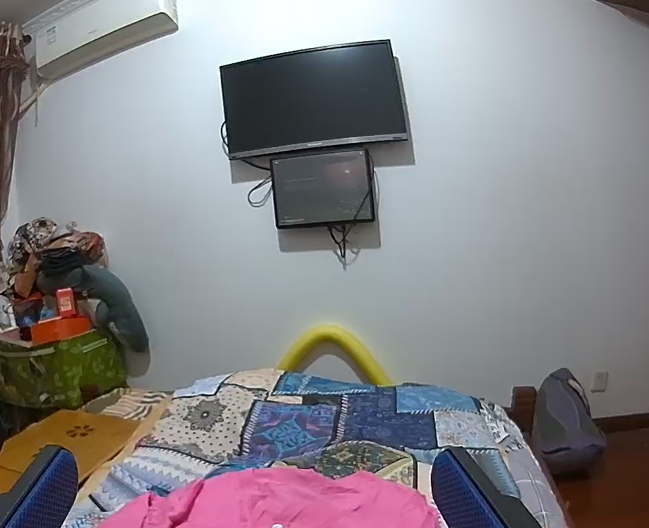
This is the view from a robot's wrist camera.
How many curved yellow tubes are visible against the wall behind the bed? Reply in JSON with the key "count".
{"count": 1}
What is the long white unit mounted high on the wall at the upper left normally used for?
Cooling or heating a room
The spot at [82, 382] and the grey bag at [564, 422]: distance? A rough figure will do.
192 cm
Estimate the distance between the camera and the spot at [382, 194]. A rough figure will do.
166 cm
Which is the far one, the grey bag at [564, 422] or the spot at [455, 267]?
The spot at [455, 267]
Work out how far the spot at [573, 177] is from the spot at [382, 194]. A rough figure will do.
84 cm
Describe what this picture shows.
A bedroom with a patchwork-patterned bed cover and pink cloth in front, a screen mounted on a pale wall, a pile of belongings on the left and a grey bag on the right.
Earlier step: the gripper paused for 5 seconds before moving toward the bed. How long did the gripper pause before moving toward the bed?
The gripper paused for 5 seconds.
